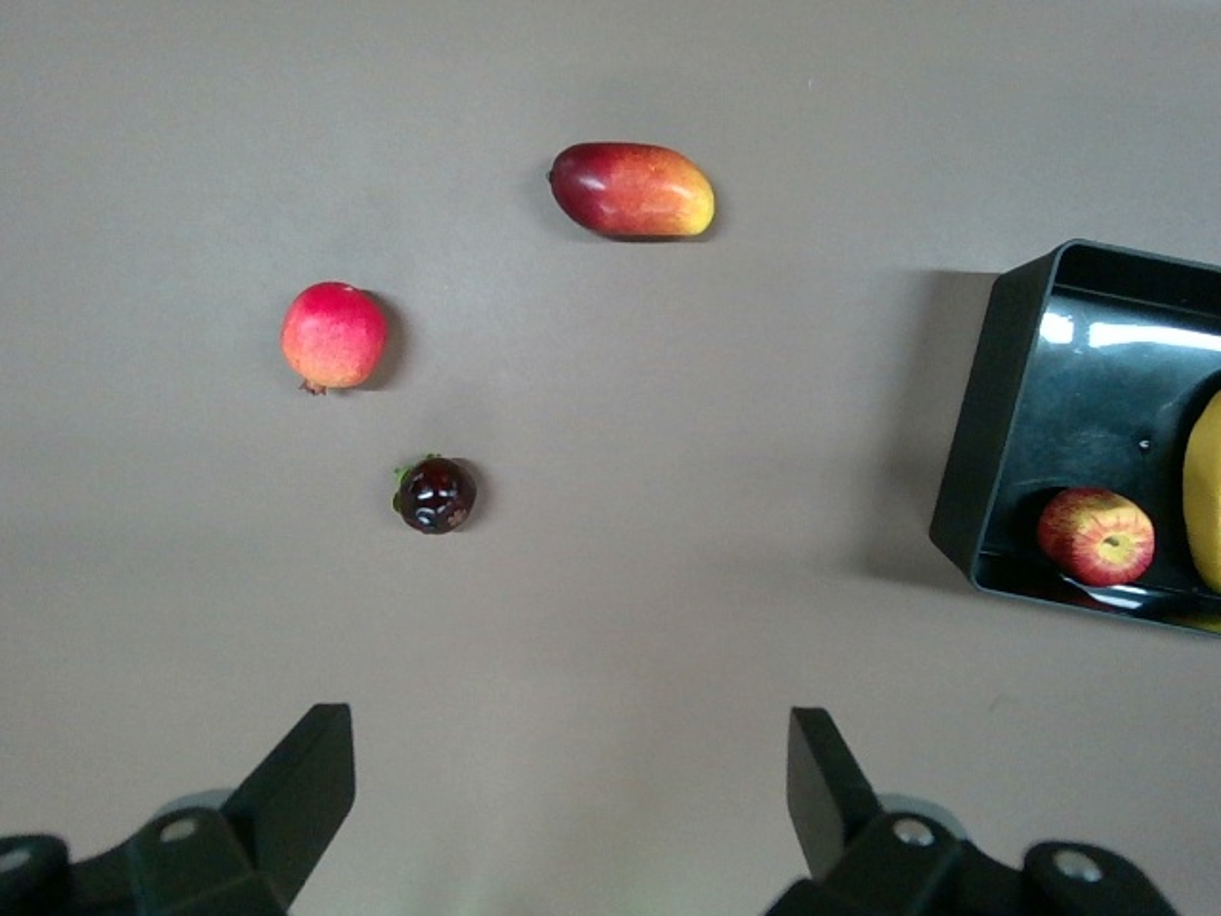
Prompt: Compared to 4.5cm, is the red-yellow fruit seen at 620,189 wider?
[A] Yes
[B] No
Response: [A] Yes

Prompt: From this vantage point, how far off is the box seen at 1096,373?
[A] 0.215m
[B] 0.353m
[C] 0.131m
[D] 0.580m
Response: [D] 0.580m

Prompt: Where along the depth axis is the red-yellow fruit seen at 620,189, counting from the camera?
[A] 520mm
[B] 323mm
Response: [A] 520mm

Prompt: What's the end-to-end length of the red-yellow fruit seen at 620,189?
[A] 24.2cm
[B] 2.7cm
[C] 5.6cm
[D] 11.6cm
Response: [D] 11.6cm

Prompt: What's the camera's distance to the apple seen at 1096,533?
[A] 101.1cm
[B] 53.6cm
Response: [B] 53.6cm

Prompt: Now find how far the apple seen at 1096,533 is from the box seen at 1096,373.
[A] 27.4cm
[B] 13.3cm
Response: [B] 13.3cm

